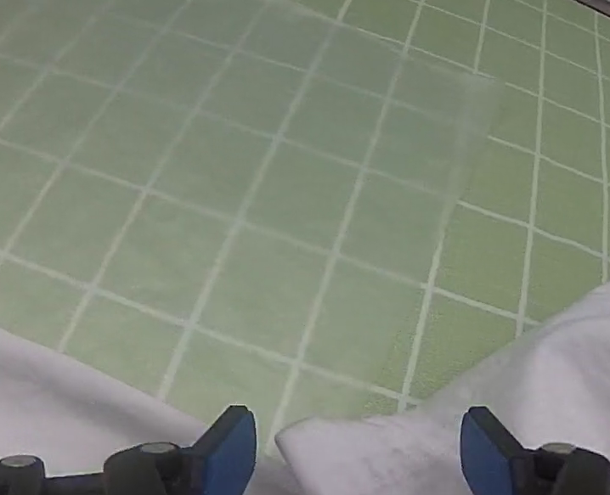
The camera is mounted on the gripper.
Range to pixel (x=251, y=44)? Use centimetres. The scene depth at pixel (x=251, y=44) is 30.5 cm.
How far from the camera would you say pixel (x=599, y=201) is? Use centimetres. Pixel (x=599, y=201) appears at a camera distance of 28.6 cm.
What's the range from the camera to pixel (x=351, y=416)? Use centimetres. Seen from the camera, pixel (x=351, y=416) lies at a depth of 21.0 cm.
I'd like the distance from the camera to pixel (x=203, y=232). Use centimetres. The scene depth at pixel (x=203, y=232) is 24.1 cm.
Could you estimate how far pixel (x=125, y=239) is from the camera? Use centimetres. Pixel (x=125, y=239) is at a depth of 23.5 cm.
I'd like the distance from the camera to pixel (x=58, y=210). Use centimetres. Measured from the camera, pixel (x=58, y=210) is 23.7 cm away.
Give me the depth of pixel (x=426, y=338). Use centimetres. Pixel (x=426, y=338) lies at roughly 23.1 cm from the camera.
